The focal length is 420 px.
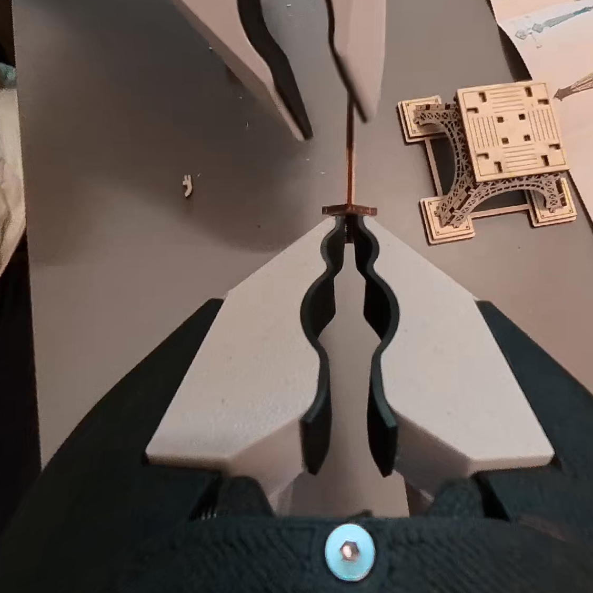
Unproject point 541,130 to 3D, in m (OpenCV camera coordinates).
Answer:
(0.119, -0.081, 0.183)

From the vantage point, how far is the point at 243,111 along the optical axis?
0.761ft

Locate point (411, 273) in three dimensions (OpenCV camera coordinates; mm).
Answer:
(29, -6, 100)

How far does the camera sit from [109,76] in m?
0.239

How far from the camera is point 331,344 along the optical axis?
214 millimetres

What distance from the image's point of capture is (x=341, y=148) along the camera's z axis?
226mm

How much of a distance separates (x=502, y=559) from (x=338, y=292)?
6.72 inches

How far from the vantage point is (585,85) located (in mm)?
205

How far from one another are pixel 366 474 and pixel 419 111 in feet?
0.613

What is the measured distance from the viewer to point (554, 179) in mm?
191

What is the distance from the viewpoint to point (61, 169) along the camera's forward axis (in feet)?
0.766

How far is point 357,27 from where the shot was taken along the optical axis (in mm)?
111

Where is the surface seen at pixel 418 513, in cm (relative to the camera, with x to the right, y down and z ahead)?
(5.6, 9.4, 19.3)

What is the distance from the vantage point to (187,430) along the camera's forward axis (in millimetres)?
72
